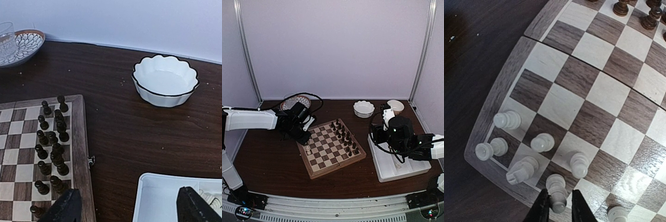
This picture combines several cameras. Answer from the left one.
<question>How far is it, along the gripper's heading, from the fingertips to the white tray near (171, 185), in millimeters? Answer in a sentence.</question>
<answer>The fingertips would draw even with the white tray near (171, 185) after a forward move of 124 mm.</answer>
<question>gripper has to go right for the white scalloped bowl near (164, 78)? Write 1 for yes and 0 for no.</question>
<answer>1</answer>
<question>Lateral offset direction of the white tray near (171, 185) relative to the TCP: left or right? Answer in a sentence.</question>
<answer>Relative to the gripper, the white tray near (171, 185) is on the right.</answer>
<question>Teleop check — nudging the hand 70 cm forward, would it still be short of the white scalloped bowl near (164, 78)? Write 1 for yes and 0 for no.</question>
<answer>0</answer>
